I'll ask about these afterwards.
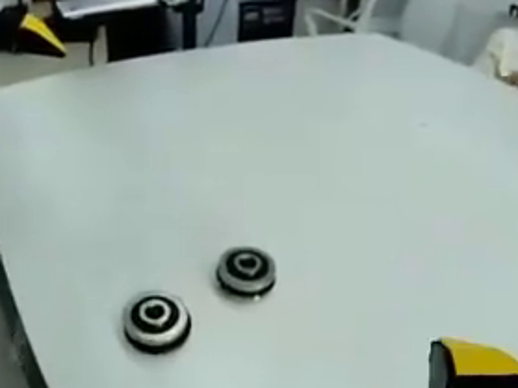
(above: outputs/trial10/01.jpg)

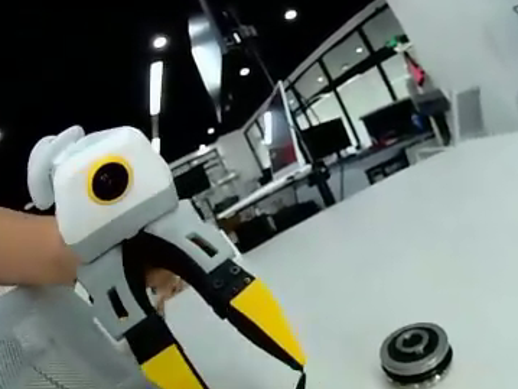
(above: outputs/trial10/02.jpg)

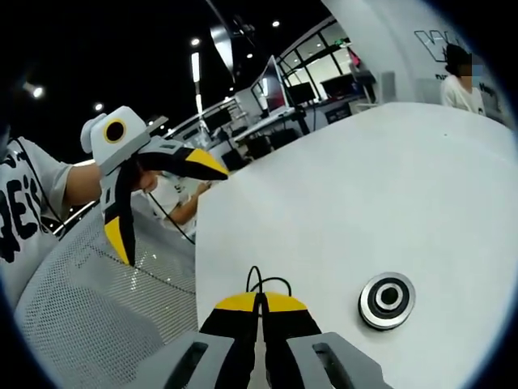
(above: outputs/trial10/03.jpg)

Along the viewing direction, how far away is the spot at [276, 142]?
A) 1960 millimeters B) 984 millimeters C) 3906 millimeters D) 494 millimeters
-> A)
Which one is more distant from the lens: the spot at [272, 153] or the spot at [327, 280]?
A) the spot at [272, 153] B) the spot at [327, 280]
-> A)
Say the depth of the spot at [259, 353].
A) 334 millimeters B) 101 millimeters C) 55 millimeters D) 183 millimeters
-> B)
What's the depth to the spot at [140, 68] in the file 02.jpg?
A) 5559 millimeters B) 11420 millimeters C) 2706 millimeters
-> C)
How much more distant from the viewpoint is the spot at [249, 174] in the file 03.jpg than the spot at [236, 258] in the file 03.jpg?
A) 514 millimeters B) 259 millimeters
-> B)
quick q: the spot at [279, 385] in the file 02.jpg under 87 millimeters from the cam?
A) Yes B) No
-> B)
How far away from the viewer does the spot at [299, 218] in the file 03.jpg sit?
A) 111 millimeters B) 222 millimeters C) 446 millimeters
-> B)
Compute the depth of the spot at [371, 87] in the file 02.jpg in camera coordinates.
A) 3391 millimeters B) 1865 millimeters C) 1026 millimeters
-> A)
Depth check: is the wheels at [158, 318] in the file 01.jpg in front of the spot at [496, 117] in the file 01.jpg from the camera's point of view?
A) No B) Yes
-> B)
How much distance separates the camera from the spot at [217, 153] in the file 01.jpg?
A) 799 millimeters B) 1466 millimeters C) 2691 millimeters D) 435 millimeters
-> D)
